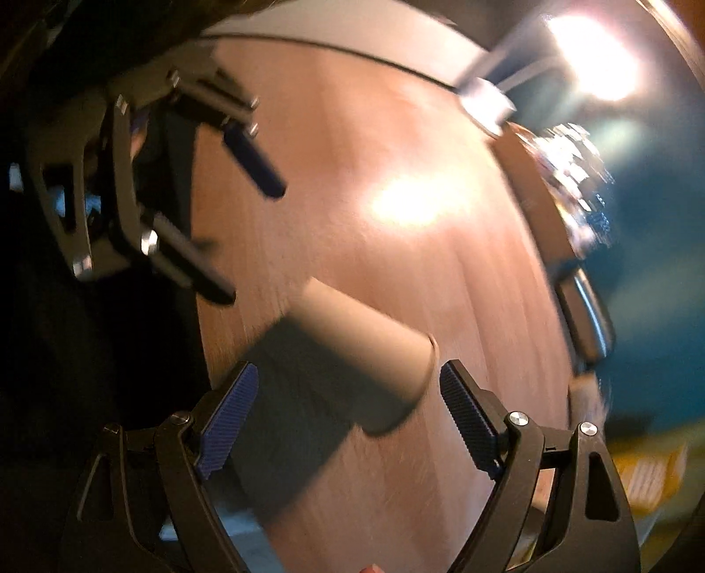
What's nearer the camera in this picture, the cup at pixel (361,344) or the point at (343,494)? cup at pixel (361,344)
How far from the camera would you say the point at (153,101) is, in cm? 7.8
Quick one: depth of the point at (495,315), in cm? 27.6
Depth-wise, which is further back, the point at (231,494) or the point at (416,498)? point at (416,498)
